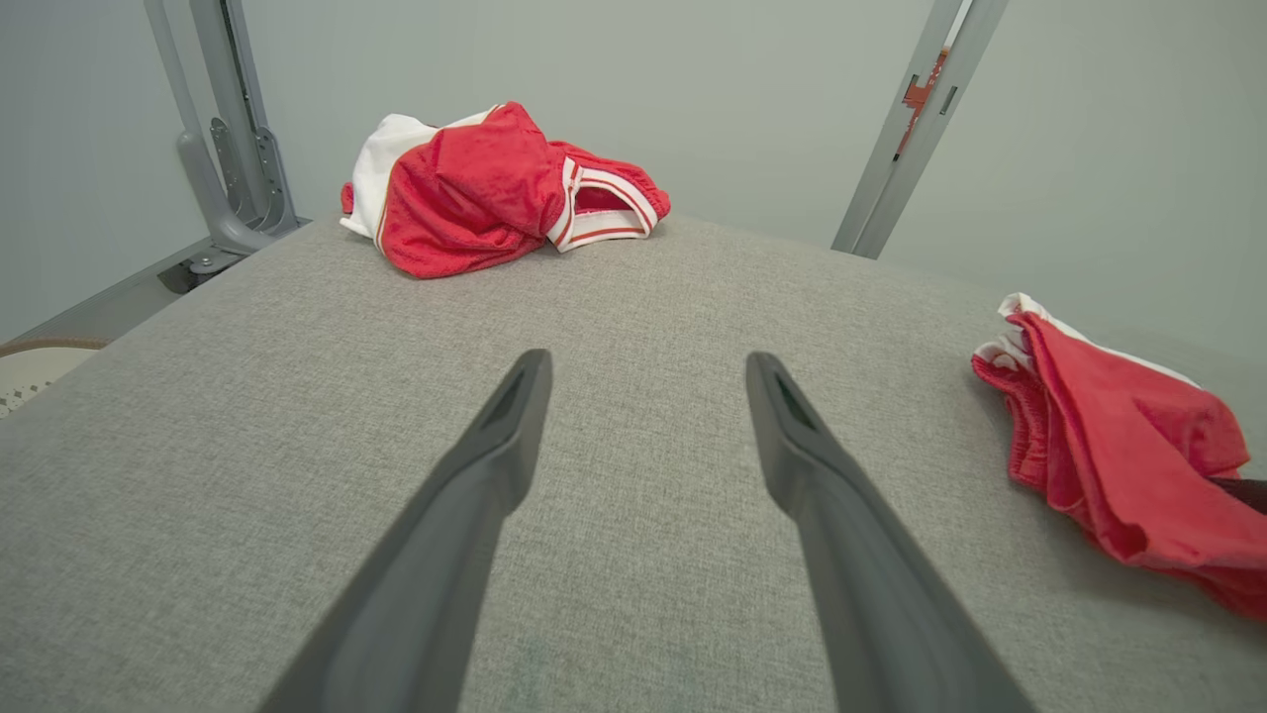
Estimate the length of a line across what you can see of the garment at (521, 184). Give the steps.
Actual size ≈ 21.4 cm
Endpoints: (352, 202), (644, 171)
Apparent size = √((644 − 352)² + (202 − 171)²) = 294 px
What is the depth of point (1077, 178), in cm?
62.8
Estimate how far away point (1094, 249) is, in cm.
67.3
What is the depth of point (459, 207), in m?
0.300
